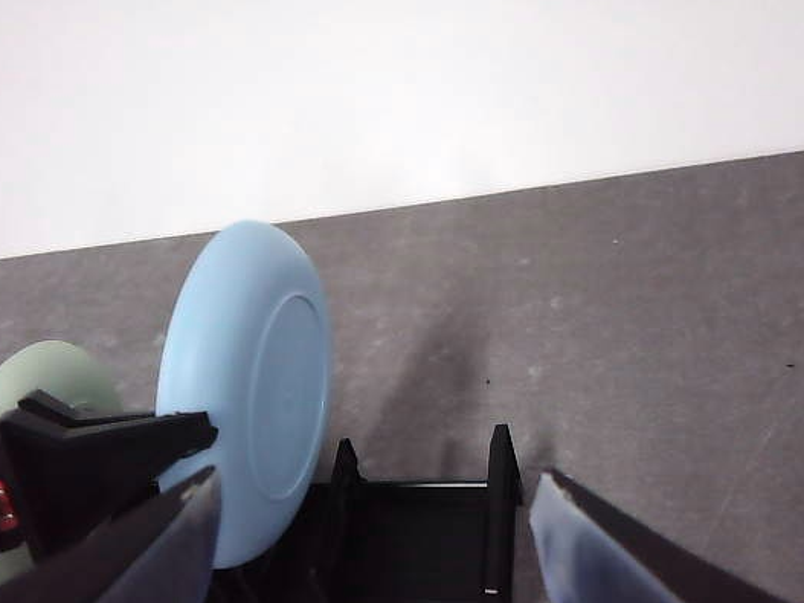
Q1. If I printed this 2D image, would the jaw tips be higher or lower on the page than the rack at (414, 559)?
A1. The jaw tips are higher in the 2D image.

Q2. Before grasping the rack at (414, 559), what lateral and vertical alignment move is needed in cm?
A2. Aiming the tool tip at the rack without moving forward requires 2 cm right and 24 cm down.

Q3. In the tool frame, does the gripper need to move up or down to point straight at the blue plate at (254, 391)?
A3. In the gripper frame, the vertical direction toward the blue plate at (254, 391) is down.

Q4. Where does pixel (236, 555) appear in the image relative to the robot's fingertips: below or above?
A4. In the image, pixel (236, 555) is below the robot's fingertips.

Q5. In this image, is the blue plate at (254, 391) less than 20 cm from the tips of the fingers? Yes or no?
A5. No.

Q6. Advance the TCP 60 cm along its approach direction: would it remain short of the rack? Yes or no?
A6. No.

